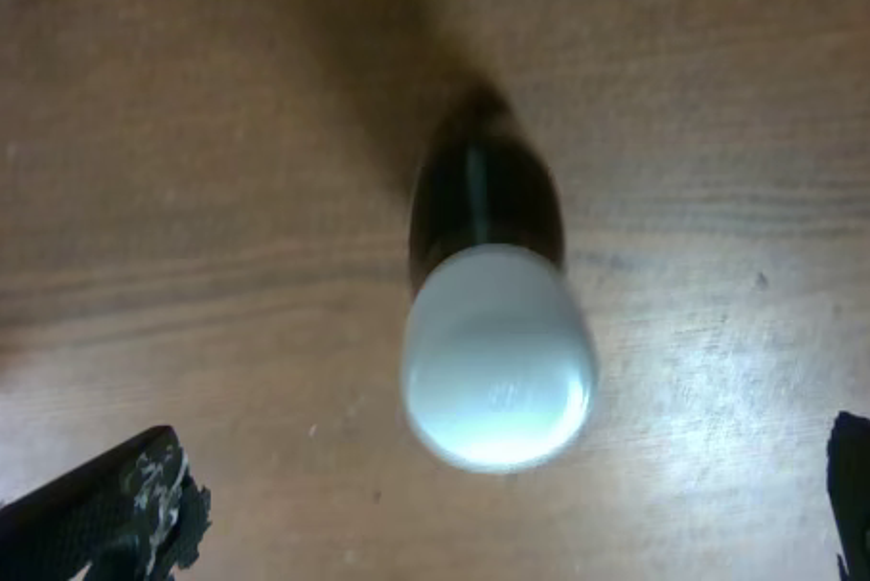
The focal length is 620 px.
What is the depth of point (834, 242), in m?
0.207
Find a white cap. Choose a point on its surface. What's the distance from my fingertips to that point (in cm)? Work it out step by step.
Where the fingertips would meet: pixel (479, 462), depth ~ 9.5 cm
White cap: pixel (497, 359), depth ~ 8.8 cm
Forward = object depth - fingertip depth = 8.8 - 9.5 = -0.7 cm
Right of the fingertips ~ 0.2 cm
Down from the fingertips ~ -1.7 cm
Straight-line distance = sqrt(forward**2 + right**2 + down**2) = sqrt((-0.7)**2 + 0.2**2 + (-1.7)**2) = 1.8 cm
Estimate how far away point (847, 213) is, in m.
0.204
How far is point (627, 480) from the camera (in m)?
0.237
